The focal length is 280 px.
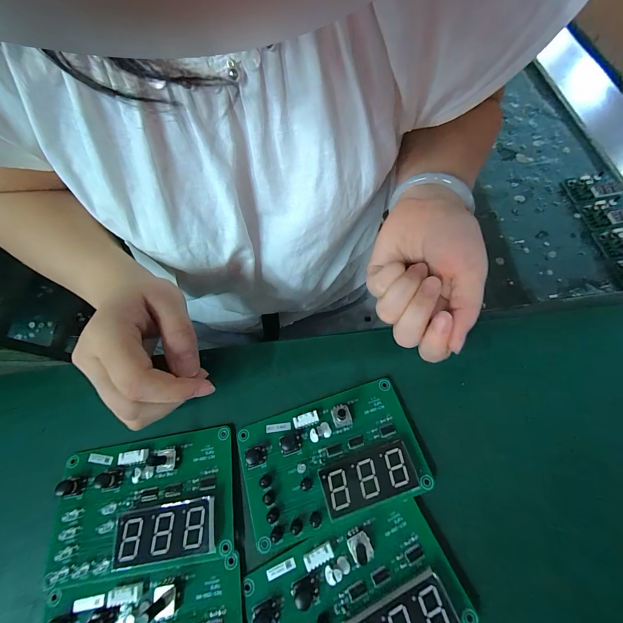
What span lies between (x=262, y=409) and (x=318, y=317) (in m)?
0.236

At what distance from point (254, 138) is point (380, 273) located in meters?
0.128

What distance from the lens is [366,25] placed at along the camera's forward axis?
0.525ft

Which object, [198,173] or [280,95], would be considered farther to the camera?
[198,173]

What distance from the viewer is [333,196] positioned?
0.708 ft

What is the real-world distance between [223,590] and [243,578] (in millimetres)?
13

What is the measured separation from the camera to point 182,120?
18.4cm

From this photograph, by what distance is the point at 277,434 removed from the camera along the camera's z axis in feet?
0.671

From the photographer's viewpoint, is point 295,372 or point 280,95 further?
point 295,372

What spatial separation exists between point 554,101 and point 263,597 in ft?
3.985

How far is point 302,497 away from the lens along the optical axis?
7.35 inches

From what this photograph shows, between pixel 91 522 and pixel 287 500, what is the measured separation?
13.3 cm

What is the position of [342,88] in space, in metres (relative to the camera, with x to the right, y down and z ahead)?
(0.020, -0.144, 0.182)

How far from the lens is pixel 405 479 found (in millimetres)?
179

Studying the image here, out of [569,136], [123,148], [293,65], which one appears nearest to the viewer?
[293,65]

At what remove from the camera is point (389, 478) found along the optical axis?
18.0 cm

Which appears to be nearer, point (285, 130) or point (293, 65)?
point (293, 65)

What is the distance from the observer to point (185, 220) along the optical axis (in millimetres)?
221

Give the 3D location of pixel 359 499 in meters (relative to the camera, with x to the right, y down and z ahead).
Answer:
(0.030, 0.119, 0.177)

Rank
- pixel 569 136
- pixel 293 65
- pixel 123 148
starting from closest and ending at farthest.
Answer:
pixel 293 65 → pixel 123 148 → pixel 569 136

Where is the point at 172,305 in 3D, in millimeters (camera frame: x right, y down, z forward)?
(-95, -4, 193)

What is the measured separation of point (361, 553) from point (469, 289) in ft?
0.579

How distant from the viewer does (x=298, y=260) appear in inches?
10.39
